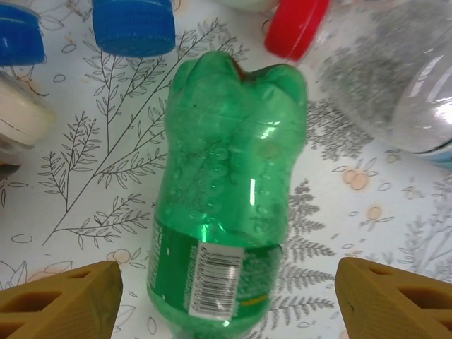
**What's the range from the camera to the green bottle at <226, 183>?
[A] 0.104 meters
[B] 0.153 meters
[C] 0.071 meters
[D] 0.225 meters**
[A] 0.104 meters

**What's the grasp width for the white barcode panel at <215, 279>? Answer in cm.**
1.7 centimeters

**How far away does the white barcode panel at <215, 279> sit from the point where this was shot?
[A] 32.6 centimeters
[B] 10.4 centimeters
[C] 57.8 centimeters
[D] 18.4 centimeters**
[B] 10.4 centimeters

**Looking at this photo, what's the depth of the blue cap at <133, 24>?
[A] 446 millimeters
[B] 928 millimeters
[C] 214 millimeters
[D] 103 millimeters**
[D] 103 millimeters

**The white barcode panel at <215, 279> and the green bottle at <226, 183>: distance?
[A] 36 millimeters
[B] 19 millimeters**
[A] 36 millimeters

